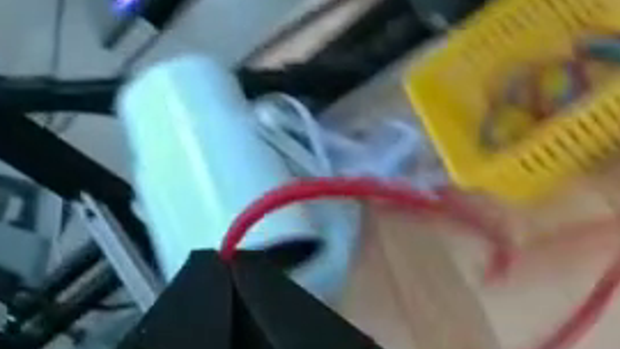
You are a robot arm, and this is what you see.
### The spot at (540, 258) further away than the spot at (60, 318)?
no

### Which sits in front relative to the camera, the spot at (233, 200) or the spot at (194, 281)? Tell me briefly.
The spot at (194, 281), it seems.

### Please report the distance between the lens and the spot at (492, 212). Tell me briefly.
Its depth is about 19.4 inches.

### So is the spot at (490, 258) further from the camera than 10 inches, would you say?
yes

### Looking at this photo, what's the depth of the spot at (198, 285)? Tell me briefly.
That's 3.6 inches.

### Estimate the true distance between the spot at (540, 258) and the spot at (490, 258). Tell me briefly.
Close to 1.2 inches.

